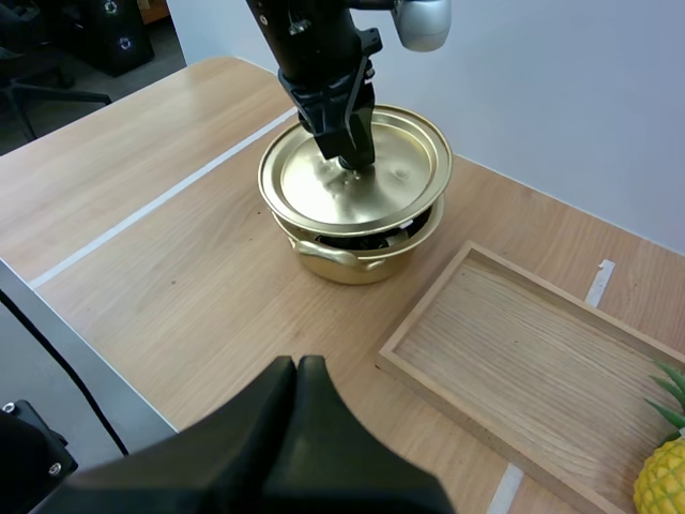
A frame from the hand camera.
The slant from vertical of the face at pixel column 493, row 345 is 90 degrees.
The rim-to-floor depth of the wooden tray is 0.6 inches.
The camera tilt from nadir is 39 degrees.
